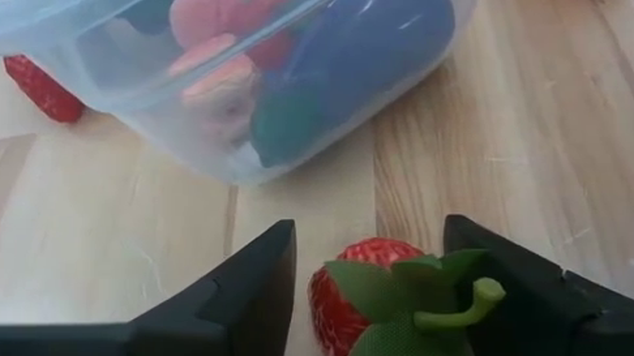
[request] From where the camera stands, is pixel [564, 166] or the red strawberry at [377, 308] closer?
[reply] The red strawberry at [377, 308]
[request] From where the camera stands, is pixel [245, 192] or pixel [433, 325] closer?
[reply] Pixel [433, 325]
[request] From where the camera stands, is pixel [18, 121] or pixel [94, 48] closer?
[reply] Pixel [94, 48]
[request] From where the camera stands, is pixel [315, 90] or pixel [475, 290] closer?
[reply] Pixel [475, 290]
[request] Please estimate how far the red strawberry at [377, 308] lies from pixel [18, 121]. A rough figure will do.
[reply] About 17 cm
